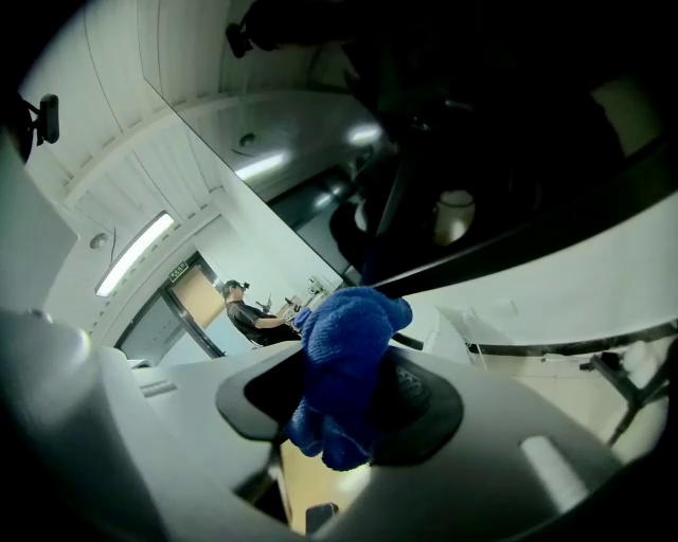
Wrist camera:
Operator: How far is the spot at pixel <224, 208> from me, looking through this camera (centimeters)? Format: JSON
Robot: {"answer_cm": 189.8}
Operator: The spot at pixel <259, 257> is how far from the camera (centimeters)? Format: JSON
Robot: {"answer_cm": 222.3}
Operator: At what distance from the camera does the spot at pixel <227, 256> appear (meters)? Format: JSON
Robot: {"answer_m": 2.045}
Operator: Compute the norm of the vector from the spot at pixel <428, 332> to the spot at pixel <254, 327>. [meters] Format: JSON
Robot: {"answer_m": 1.328}
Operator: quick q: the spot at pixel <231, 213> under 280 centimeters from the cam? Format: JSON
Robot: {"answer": true}
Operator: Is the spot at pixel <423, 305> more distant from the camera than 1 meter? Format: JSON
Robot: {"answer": false}
